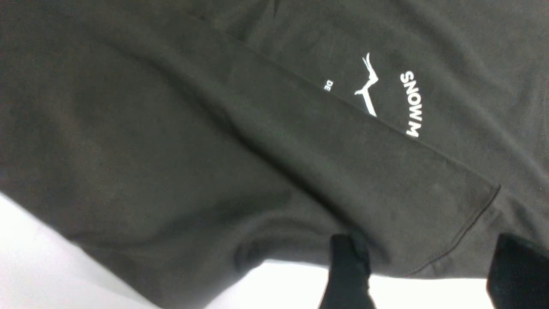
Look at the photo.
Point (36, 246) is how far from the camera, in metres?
~0.242m
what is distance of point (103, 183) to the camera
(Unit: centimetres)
~24.8cm
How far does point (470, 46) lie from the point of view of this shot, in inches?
~11.3in
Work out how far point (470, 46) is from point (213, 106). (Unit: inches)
~7.5in
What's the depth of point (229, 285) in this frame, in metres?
~0.247m
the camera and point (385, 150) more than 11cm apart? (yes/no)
Yes
